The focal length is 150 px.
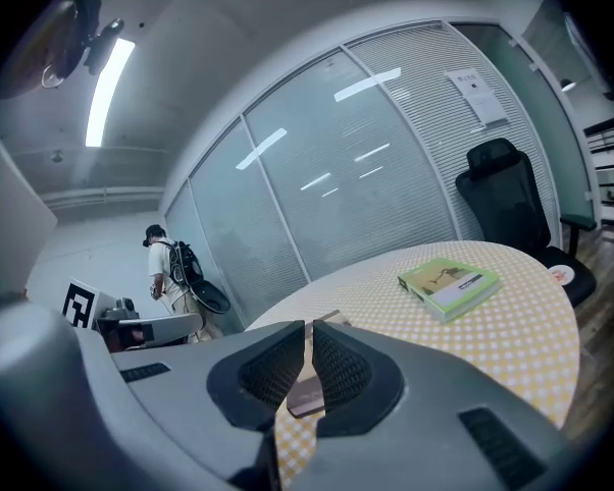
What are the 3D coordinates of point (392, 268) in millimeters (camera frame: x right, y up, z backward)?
(357, -97, -596)

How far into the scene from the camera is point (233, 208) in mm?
1379

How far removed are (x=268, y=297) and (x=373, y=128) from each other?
1.601 m

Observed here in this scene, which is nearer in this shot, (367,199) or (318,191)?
(367,199)

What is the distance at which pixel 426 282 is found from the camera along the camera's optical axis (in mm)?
323

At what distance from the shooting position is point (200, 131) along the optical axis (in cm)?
140.6

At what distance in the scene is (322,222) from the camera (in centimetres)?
107.1

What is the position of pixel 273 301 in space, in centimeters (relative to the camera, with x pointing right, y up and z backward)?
(-31.1, -52.2, -138.5)

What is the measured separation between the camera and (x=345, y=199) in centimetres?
98.1

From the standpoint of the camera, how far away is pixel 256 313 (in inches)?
60.08

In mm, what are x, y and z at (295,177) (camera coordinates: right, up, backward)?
(-87, 503, -1087)

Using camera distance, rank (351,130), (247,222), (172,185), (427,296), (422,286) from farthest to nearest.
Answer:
(172,185), (247,222), (351,130), (422,286), (427,296)

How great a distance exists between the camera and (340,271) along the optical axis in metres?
0.903

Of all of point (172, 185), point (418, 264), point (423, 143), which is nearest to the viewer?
point (418, 264)

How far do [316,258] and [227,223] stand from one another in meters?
0.968

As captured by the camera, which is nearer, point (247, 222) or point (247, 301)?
point (247, 222)

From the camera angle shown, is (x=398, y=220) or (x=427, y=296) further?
(x=398, y=220)

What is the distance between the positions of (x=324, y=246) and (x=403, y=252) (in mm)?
530

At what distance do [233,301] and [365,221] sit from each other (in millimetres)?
1628

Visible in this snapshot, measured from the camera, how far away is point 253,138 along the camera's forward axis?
1161 mm

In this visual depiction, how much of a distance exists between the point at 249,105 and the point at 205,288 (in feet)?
6.067

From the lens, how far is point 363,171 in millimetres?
900

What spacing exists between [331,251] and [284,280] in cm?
50.0
